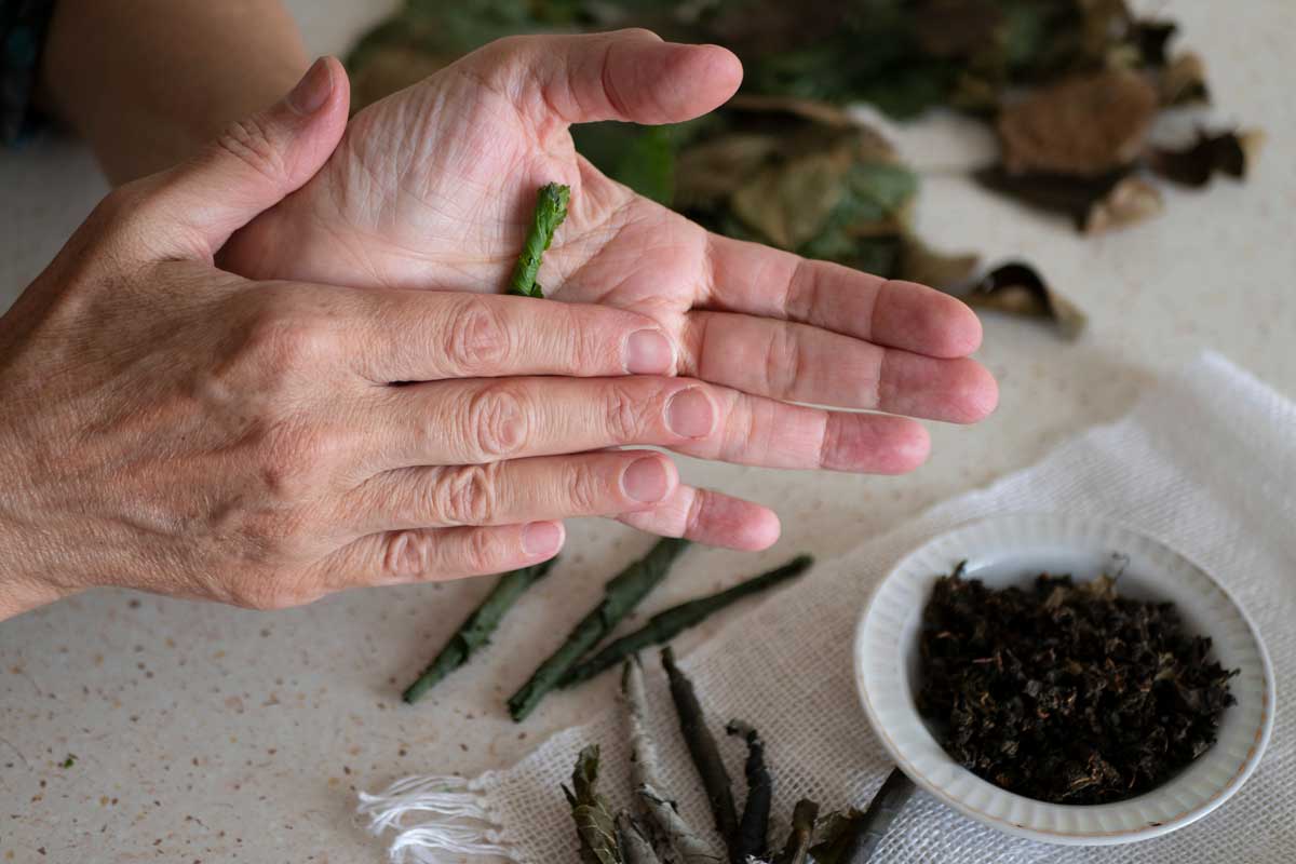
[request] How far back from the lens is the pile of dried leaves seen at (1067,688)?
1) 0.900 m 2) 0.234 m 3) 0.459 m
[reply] 3
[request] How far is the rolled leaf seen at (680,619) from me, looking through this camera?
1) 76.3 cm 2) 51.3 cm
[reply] 2
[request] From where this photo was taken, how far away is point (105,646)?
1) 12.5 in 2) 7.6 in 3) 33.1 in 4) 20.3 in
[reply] 4
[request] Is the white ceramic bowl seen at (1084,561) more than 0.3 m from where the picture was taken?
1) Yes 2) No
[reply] 1
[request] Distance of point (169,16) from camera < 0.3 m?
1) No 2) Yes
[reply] 1
